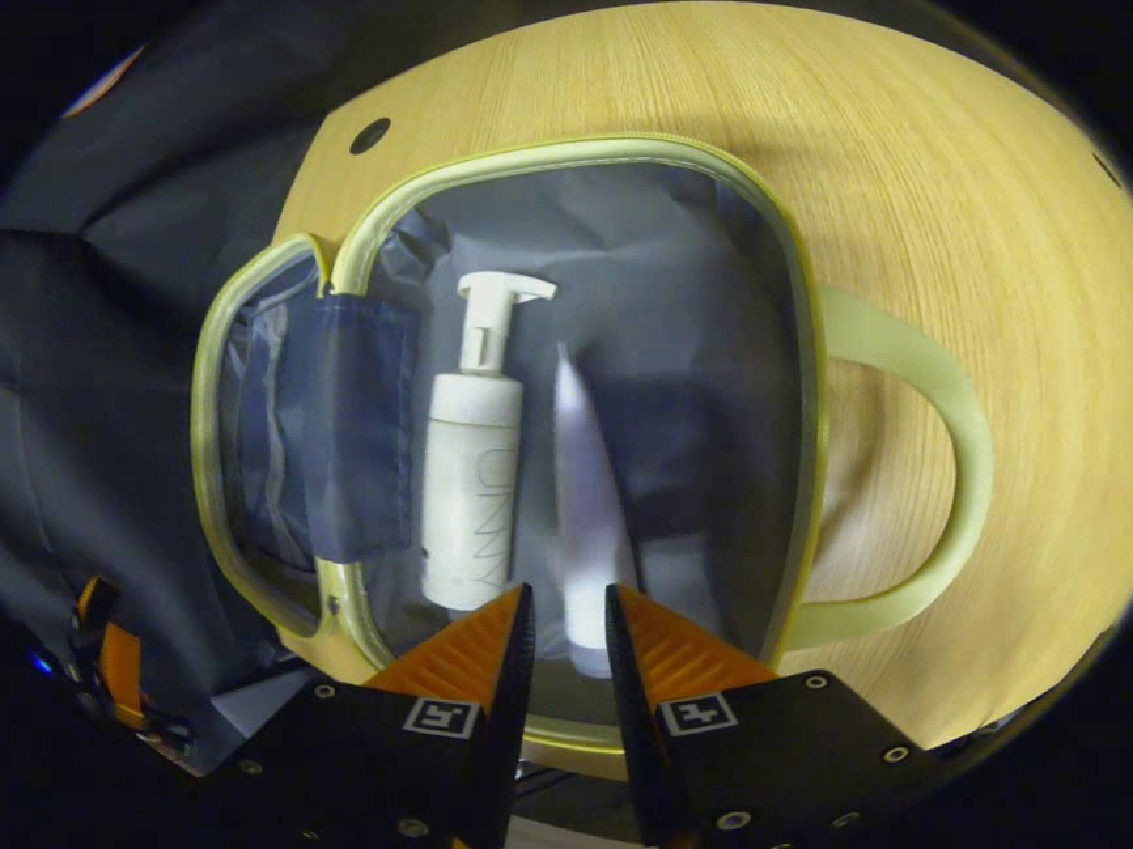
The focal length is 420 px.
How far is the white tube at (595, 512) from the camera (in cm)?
17.7
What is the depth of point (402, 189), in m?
0.176
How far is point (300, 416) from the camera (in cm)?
26.2
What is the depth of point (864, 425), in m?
0.159
